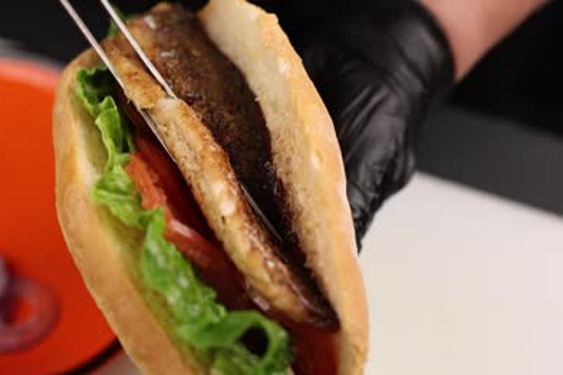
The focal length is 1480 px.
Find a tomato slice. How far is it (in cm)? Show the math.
Location: (171, 183)
Endpoints: (137, 130), (204, 234)
Apparent size = sqrt((204 - 137)^2 + (234 - 130)^2) = 124 px
Real size: about 5.3 cm
Depth = focal length * real size / apparent size = 1480 * 5.3 / 124 = 63.3 cm
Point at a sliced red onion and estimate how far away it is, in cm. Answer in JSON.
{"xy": [16, 332], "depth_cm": 77.3}
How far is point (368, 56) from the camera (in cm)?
78.4
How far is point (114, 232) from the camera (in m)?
0.61
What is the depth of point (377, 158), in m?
0.74
